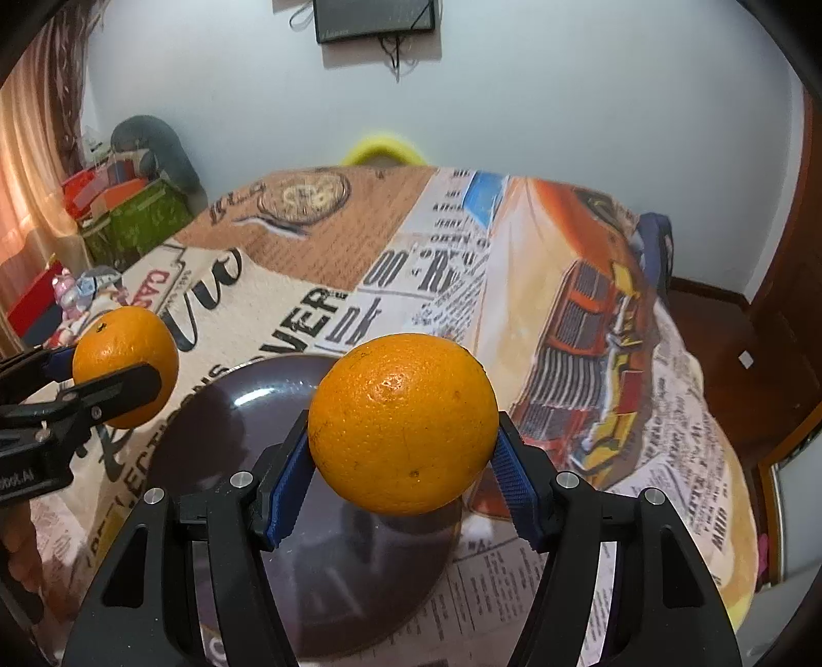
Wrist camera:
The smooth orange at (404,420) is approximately 60 mm in width.
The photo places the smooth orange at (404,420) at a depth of 86 mm.
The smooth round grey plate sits 129 mm from the camera.
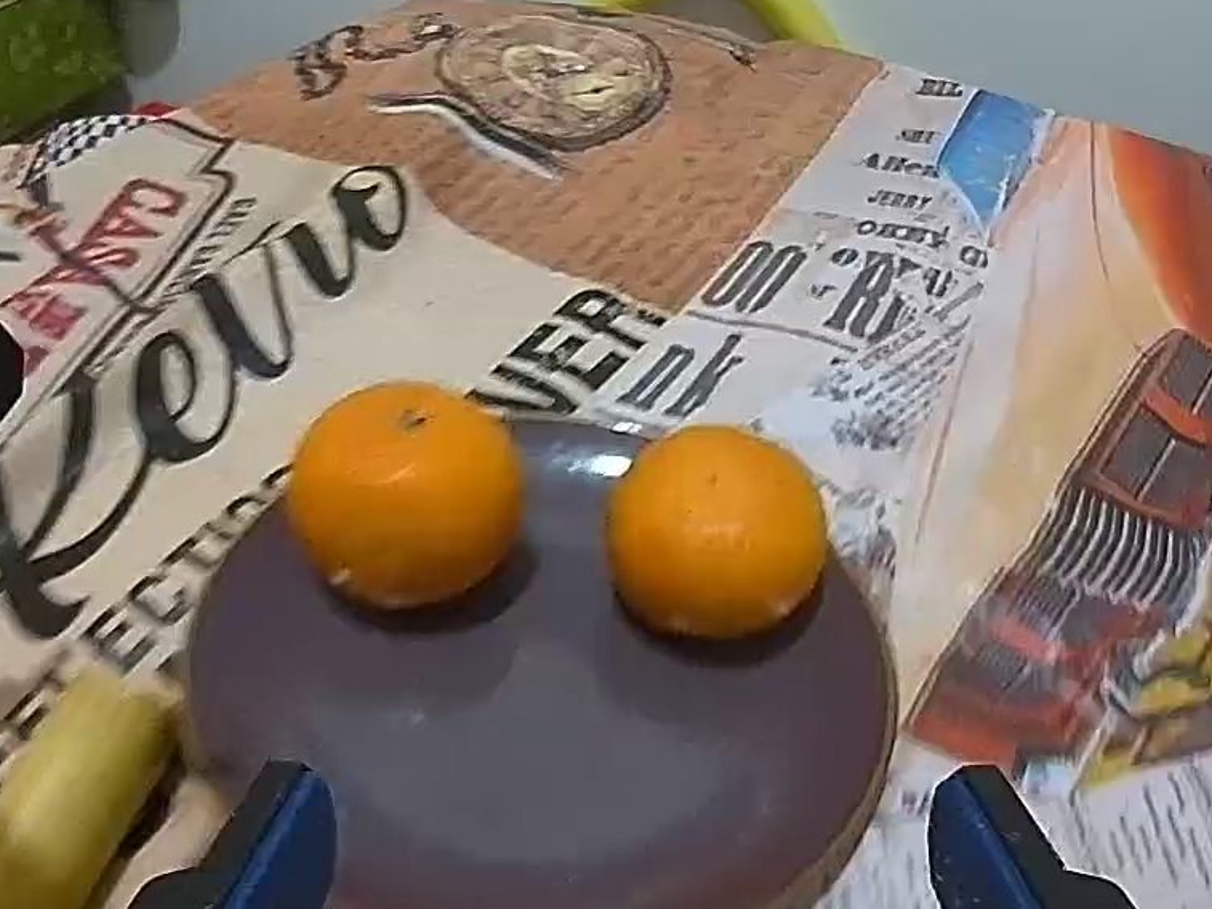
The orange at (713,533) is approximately 61 mm in width.
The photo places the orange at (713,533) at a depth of 264 mm.
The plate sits 248 mm from the camera.
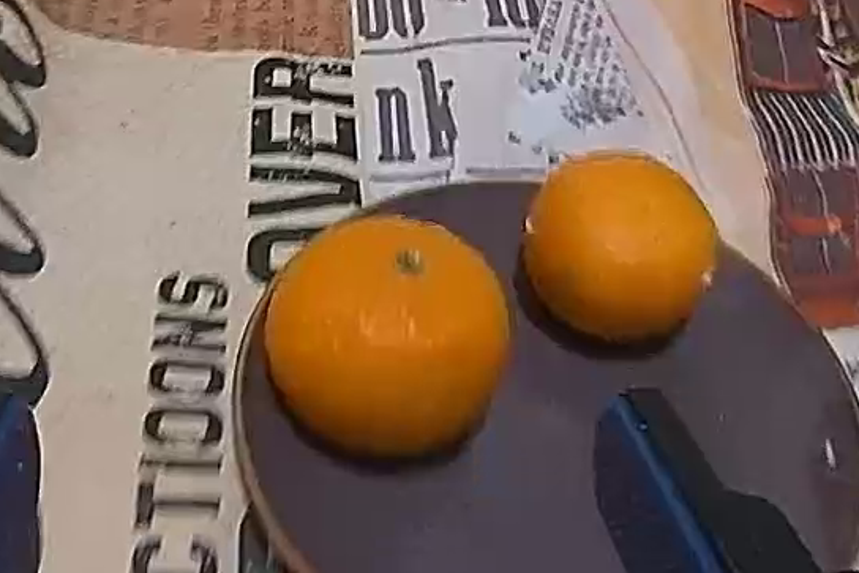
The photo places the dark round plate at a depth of 242 mm.
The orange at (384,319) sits 244 mm from the camera.
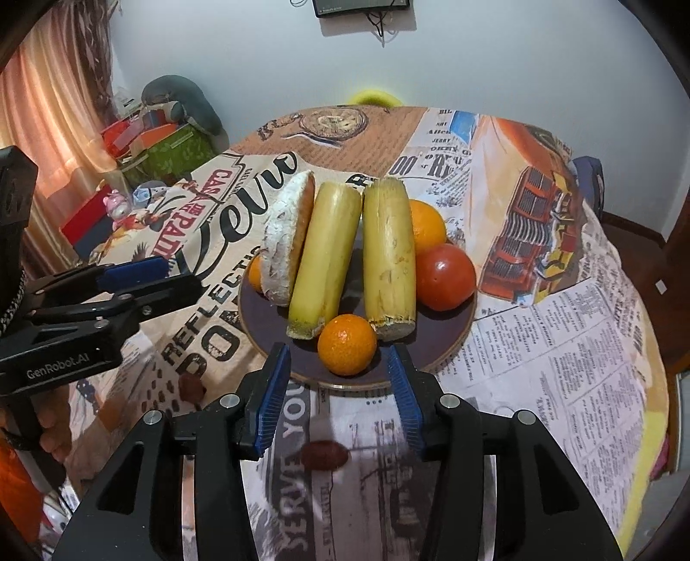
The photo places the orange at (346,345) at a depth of 148 mm.
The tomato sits 167 mm from the camera.
